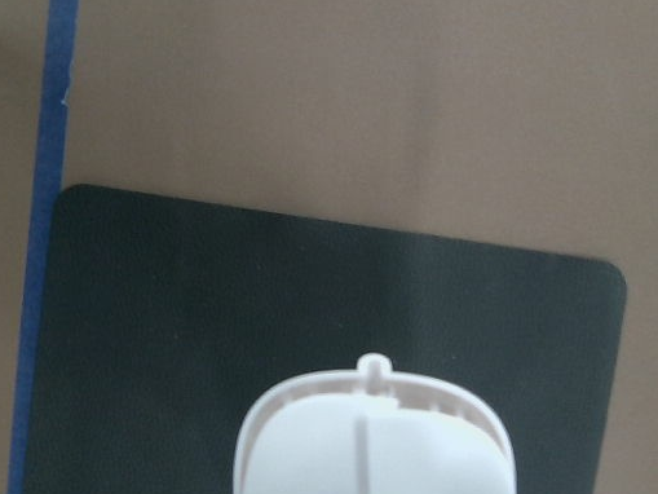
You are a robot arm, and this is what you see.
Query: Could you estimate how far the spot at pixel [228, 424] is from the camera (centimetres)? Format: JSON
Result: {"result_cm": 21.7}
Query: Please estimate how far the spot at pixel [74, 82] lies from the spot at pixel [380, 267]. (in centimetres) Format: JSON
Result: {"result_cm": 12.7}
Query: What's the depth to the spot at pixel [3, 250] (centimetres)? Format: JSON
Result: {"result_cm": 21.4}
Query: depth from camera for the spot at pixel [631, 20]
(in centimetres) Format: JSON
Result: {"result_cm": 21.5}
